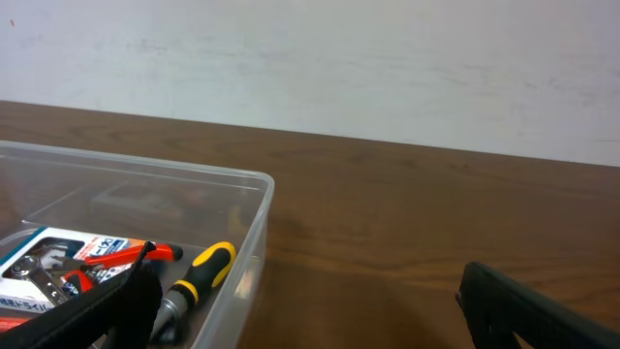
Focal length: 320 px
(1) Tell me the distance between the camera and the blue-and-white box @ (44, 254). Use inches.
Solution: Roughly 11.5 inches
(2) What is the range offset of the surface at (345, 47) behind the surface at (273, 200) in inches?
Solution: Roughly 4.5 inches
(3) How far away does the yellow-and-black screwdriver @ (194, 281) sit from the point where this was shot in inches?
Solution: Roughly 10.5 inches
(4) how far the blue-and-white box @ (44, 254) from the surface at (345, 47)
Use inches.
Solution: Roughly 19.4 inches
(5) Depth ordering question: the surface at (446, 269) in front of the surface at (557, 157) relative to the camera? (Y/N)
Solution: Y
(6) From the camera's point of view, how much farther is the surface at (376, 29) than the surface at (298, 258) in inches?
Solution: Roughly 7.1 inches
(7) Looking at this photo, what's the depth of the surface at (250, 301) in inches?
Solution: Roughly 11.1 inches
